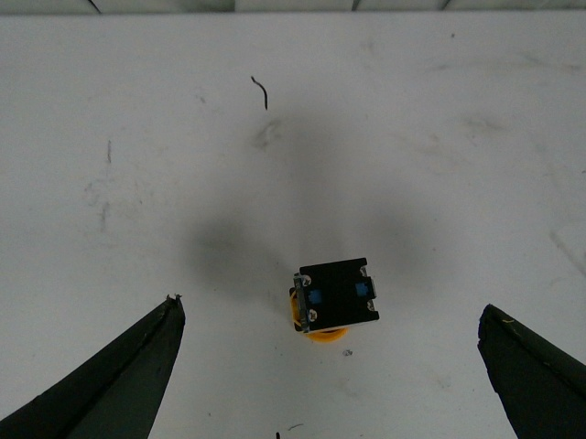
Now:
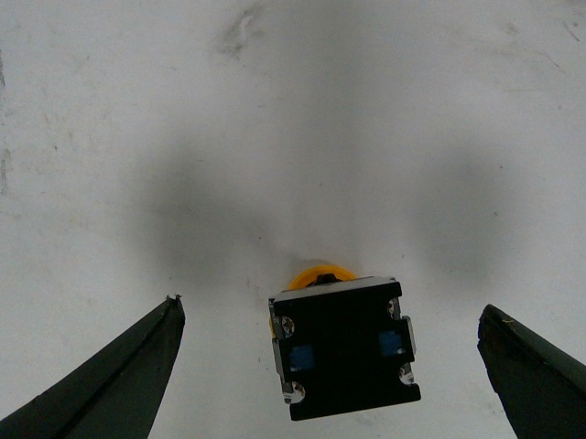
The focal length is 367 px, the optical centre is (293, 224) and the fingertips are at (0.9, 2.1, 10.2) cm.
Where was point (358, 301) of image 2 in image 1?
[344, 267]
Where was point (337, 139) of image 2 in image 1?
[327, 201]
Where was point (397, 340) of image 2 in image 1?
[366, 288]
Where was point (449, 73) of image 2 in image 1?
[398, 163]
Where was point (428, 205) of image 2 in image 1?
[389, 243]
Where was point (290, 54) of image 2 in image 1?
[298, 149]
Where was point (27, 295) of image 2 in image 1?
[111, 300]
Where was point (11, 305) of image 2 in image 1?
[99, 307]
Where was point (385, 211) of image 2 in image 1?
[360, 246]
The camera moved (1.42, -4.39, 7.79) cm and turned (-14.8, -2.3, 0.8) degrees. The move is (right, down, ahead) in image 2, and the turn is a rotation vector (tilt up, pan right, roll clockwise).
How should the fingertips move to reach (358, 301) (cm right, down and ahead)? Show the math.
Match in image 1: (344, 267)
Lens distortion: small
Without the rotation = (344, 267) rotated by (14.8, 2.3, -0.8) degrees = (359, 171)
Disparity in y = 171 - 301 = -130 px
Pixels from centre = 171 - 224 = -53 px
Depth = (focal length · move down - pixels from centre · move ahead) / disparity = (367 · (-4.39) - (-53) · 7.79) / (-130) = (-1611.13 - (-412.87)) / (-130) = -1198.26 / (-130) = 9.2 cm
Right of the camera = (x - centre x) · depth / focal length = (358 - 293) · 9.2 / 367 = 1.6 cm
Down from the camera = (y - centre y) · depth / focal length = (301 - 224) · 9.2 / 367 = 1.9 cm
From the fingertips = (right, down, depth) - fingertips = (1.6, 1.9, 9.2) - (0.9, 2.1, 10.2) = (0.7, -0.2, -1.0) cm
Between the fingers? yes
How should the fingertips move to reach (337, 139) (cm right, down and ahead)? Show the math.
Match in image 1: (327, 201)
Lens distortion: small
Without the rotation = (327, 201) rotated by (14.8, 2.3, -0.8) degrees = (343, 101)
Disparity in y = 101 - 139 = -38 px
Pixels from centre = 101 - 224 = -123 px
Depth = (focal length · move down - pixels from centre · move ahead) / disparity = (367 · (-4.39) - (-123) · 7.79) / (-38) = (-1611.13 - (-958.17)) / (-38) = -652.96 / (-38) = 17.2 cm
Right of the camera = (x - centre x) · depth / focal length = (337 - 293) · 17.2 / 367 = 2.1 cm
Down from the camera = (y - centre y) · depth / focal length = (139 - 224) · 17.2 / 367 = -4.0 cm
From the fingertips = (right, down, depth) - fingertips = (2.1, -4.0, 17.2) - (0.9, 2.1, 10.2) = (1.2, -6.1, 7.0) cm
Between the fingers? no
